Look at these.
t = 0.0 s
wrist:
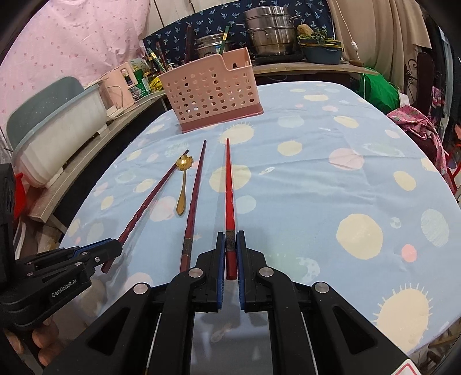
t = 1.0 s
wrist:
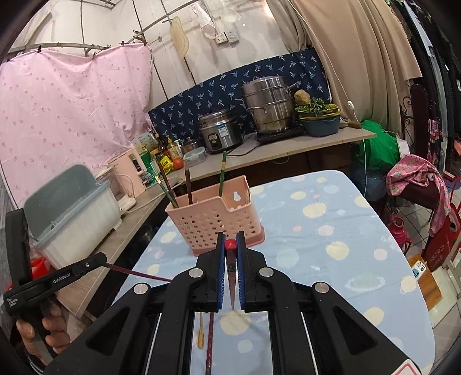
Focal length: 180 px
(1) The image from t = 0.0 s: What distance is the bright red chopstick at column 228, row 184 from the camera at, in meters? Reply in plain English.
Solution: The estimated depth of the bright red chopstick at column 228, row 184 from the camera is 0.185 m.
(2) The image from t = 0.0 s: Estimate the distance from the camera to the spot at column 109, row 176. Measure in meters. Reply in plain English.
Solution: By my estimate, the spot at column 109, row 176 is 0.346 m from the camera.
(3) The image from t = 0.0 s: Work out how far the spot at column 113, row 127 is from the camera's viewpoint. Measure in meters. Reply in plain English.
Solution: Relative to the camera, the spot at column 113, row 127 sits at a depth of 0.465 m.
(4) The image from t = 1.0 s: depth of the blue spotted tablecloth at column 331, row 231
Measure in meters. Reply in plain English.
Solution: The distance from the camera to the blue spotted tablecloth at column 331, row 231 is 0.335 m.
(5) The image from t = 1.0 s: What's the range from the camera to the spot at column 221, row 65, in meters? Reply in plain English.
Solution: The z-distance from the camera to the spot at column 221, row 65 is 1.154 m.
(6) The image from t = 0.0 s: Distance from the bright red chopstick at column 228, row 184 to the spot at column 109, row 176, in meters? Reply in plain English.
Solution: distance from the spot at column 109, row 176 to the bright red chopstick at column 228, row 184 is roughly 0.324 m
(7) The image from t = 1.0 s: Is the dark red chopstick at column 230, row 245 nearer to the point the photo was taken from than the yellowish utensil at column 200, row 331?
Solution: Yes.
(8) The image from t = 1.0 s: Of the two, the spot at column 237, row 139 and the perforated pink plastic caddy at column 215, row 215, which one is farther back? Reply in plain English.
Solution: Of the pair the spot at column 237, row 139 and the perforated pink plastic caddy at column 215, row 215, the one farther out is the spot at column 237, row 139.
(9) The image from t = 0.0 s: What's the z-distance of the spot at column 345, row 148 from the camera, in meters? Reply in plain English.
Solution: The spot at column 345, row 148 is at a depth of 0.200 m.
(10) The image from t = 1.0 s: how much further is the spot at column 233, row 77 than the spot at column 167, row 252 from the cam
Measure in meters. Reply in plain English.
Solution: The depth of the spot at column 233, row 77 exceeds that of the spot at column 167, row 252 by 0.622 m.
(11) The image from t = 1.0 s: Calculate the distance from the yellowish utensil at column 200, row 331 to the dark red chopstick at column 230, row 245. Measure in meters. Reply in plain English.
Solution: As the crow flies, the yellowish utensil at column 200, row 331 to the dark red chopstick at column 230, row 245 is 0.251 m.
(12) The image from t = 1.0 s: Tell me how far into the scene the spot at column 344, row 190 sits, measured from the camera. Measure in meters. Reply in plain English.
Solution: The image puts the spot at column 344, row 190 at a depth of 0.432 m.
